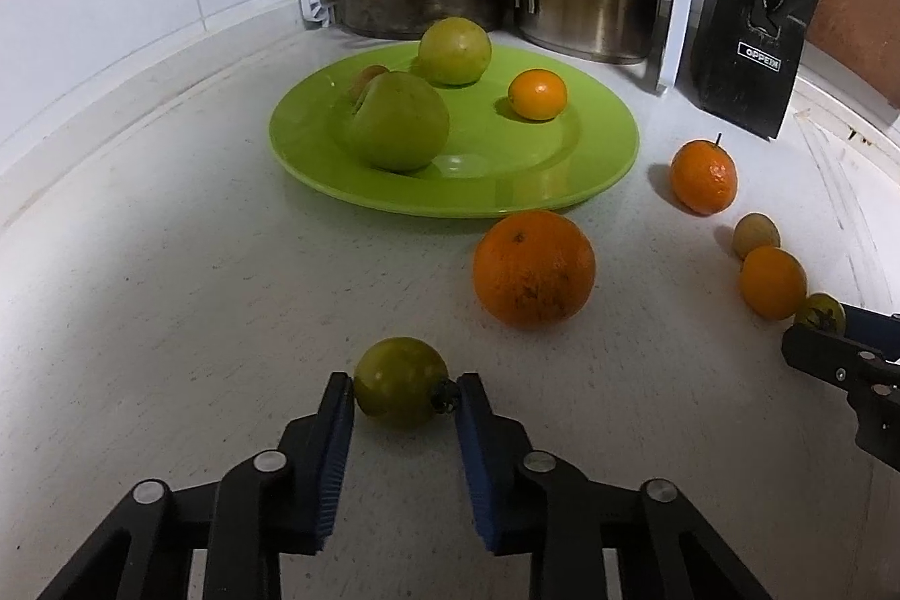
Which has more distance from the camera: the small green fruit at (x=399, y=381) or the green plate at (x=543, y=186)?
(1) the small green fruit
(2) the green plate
(2) the green plate
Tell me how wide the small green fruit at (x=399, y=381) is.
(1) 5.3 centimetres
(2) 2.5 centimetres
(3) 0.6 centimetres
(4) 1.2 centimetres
(2) 2.5 centimetres
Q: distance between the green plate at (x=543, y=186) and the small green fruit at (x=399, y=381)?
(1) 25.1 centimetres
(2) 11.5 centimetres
(2) 11.5 centimetres
